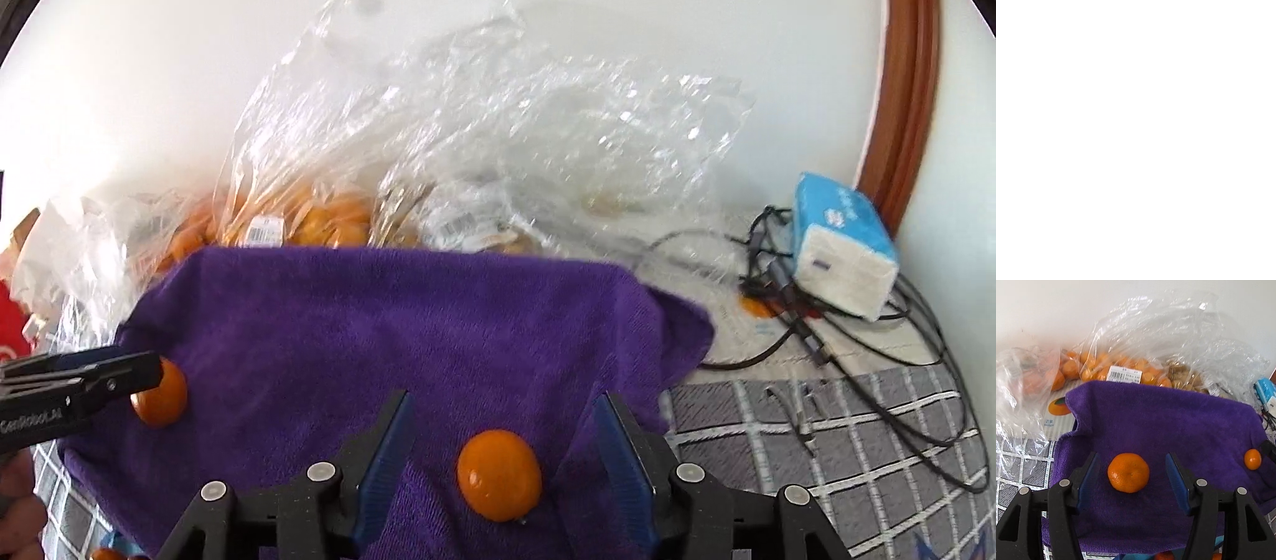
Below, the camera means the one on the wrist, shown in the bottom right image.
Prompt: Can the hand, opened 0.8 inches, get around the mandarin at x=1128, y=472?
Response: no

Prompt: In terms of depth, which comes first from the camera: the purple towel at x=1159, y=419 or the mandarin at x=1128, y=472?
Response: the mandarin

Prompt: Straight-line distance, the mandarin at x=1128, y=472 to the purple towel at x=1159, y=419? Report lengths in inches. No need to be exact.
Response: approx. 4 inches

